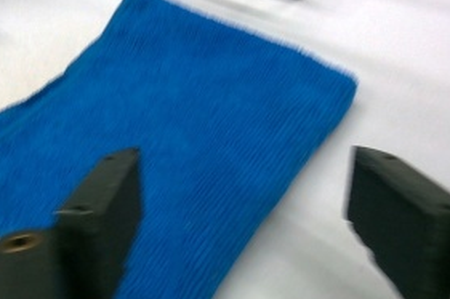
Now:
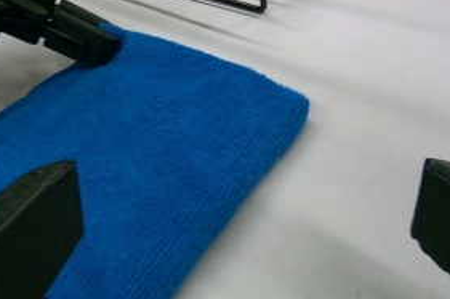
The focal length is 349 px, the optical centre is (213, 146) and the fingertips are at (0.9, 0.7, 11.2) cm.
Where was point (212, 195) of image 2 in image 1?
[272, 167]
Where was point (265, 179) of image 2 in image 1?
[317, 153]
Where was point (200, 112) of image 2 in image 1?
[250, 90]
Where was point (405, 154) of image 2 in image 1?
out of view
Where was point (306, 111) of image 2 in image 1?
[355, 89]
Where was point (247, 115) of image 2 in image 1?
[299, 93]
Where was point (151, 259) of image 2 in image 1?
[217, 227]
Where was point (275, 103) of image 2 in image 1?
[326, 81]
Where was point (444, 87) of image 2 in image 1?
out of view
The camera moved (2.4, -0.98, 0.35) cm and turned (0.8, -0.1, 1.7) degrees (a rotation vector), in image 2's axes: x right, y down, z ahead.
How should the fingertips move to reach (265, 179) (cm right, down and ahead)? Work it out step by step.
Match in image 1: (317, 153)
Lens distortion: small
With the camera's turn undone = (317, 153) rotated by (-0.8, 0.1, -1.7) degrees = (318, 155)
Shift in x = 318 - 265 = 53 px
Pixels from centre = 318 - 213 = 105 px
Depth = (focal length * move right - pixels from centre * move ahead) / shift = (349 * 2.4 - 105 * 0.35) / 53 = (837.6 - 36.75) / 53 = 800.85 / 53 = 15.1 cm
Right of the camera = (x - centre x) * depth / focal length = (265 - 213) * 15.1 / 349 = 2.2 cm
Down from the camera = (y - centre y) * depth / focal length = (179 - 146) * 15.1 / 349 = 1.4 cm
Offset = (right, down, depth) - fingertips = (2.2, 1.4, 15.1) - (0.9, 0.7, 11.2) = (1.3, 0.7, 3.9) cm
Between the fingers? no
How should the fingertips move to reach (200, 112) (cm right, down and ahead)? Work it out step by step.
Match in image 1: (250, 90)
Lens distortion: small
With the camera's turn undone = (250, 90) rotated by (-0.8, 0.1, -1.7) degrees = (249, 94)
Shift in x = 249 - 200 = 49 px
Pixels from centre = 249 - 213 = 36 px
Depth = (focal length * move right - pixels from centre * move ahead) / shift = (349 * 2.4 - 36 * 0.35) / 49 = (837.6 - 12.6) / 49 = 825 / 49 = 16.8 cm
Right of the camera = (x - centre x) * depth / focal length = (200 - 213) * 16.8 / 349 = -0.6 cm
Down from the camera = (y - centre y) * depth / focal length = (112 - 146) * 16.8 / 349 = -1.6 cm
Offset = (right, down, depth) - fingertips = (-0.6, -1.6, 16.8) - (0.9, 0.7, 11.2) = (-1.5, -2.3, 5.6) cm
Between the fingers? no
